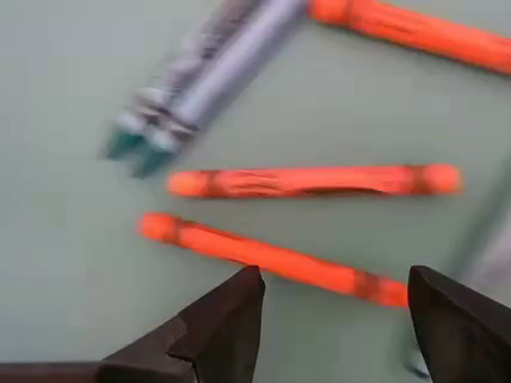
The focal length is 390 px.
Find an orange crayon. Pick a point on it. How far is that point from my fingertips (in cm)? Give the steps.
Where the fingertips would meet: pixel (335, 285), depth ≈ 11.0 cm
Orange crayon: pixel (393, 179), depth ≈ 11.5 cm
Forward = object depth - fingertip depth = 11.5 - 11.0 = 0.5 cm
Right of the fingertips ≈ 1.8 cm
Down from the fingertips ≈ -3.1 cm
Total distance = √(forward² + right² + down²) = √(0.5² + 1.8² + (-3.1)²) = 3.6 cm
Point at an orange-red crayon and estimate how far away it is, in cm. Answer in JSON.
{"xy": [454, 41], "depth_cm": 10.8}
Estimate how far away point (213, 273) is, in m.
0.13
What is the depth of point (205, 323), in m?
0.07
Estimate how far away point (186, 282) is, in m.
0.13
